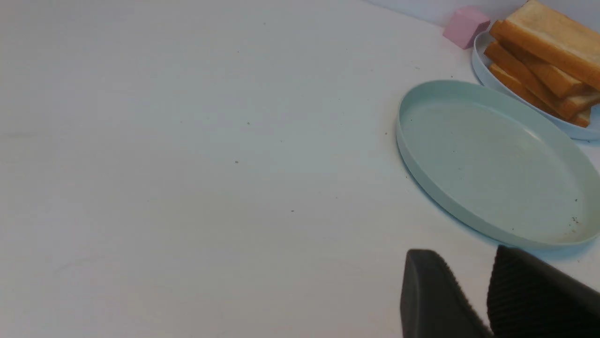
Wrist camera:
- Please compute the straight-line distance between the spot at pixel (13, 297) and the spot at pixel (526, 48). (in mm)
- Approx. 460 millimeters
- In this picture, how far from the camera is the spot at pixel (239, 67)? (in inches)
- Approx. 14.2 inches
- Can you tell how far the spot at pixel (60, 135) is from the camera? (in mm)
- Approx. 258 millimeters
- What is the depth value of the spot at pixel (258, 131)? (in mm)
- Approx. 310 millimeters
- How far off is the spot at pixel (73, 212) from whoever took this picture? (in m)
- Approx. 0.226 meters
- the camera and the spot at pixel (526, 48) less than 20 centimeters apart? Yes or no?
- No
